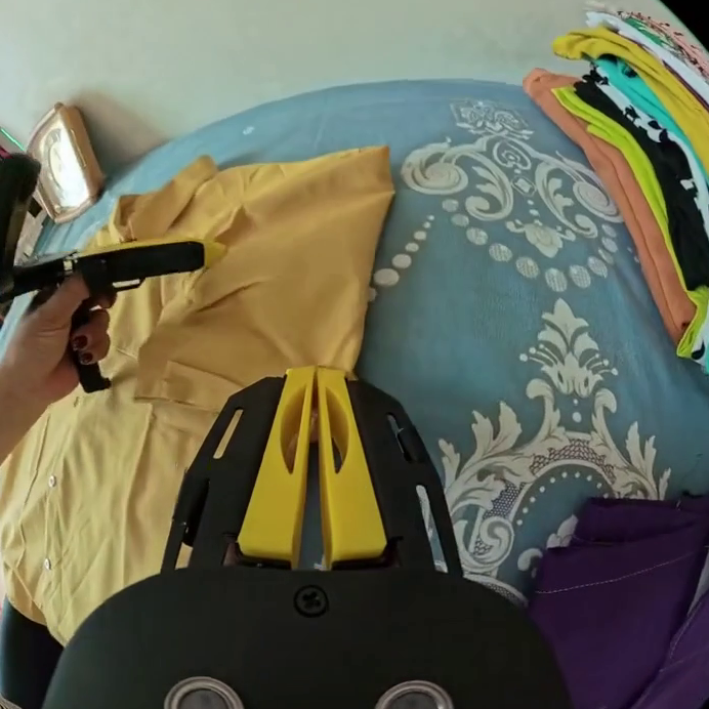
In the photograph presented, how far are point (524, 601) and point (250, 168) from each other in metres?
0.482

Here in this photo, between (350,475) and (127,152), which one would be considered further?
(127,152)

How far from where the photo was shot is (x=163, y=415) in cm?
20.4

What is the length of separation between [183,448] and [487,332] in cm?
23.7

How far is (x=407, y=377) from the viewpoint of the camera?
184 mm

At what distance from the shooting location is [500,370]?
17.3 cm

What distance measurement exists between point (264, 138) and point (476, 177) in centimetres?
32.6

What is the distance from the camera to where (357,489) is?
7.0 centimetres

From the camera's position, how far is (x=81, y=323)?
15.3 centimetres

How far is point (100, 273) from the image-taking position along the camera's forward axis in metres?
0.141

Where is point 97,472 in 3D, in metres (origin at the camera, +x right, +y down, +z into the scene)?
(-0.253, 0.114, 0.195)

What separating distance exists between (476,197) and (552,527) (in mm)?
265

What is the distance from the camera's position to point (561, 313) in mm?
181

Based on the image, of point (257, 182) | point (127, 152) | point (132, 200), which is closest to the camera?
point (257, 182)

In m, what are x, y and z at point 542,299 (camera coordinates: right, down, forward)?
(0.138, -0.042, 0.187)

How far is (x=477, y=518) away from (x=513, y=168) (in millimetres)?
322

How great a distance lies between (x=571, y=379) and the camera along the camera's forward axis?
16.1 cm

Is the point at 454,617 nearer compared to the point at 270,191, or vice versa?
the point at 454,617

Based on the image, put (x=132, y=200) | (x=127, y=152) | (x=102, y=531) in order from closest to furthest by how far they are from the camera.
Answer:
(x=102, y=531)
(x=132, y=200)
(x=127, y=152)

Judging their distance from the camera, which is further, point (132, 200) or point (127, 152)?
point (127, 152)

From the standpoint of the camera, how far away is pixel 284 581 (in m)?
0.043

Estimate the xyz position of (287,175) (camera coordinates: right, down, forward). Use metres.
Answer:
(-0.068, -0.202, 0.284)

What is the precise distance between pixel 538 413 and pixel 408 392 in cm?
8.4
